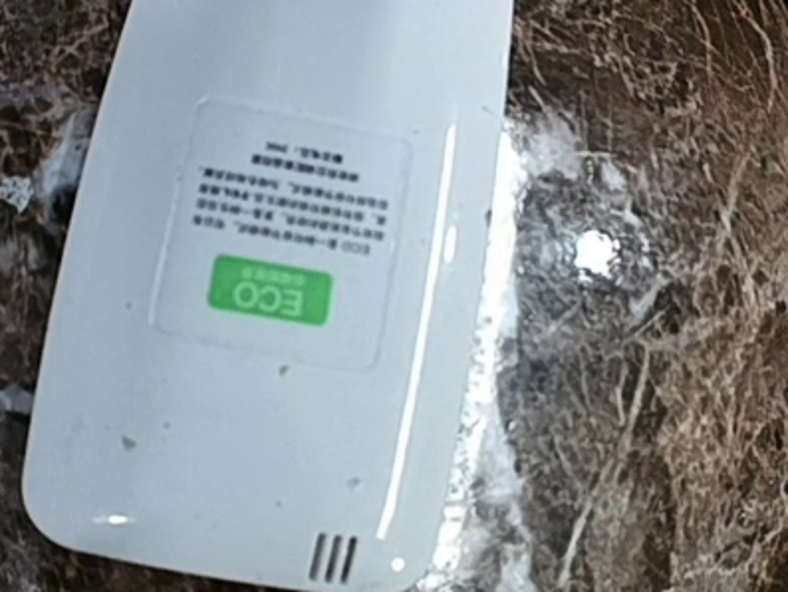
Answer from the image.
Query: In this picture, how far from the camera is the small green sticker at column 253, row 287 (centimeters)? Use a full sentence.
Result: The small green sticker at column 253, row 287 is at a depth of 8.3 cm.
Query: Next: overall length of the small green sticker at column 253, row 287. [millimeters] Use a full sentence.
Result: Taking its longest dimension, the small green sticker at column 253, row 287 measures about 15 mm.
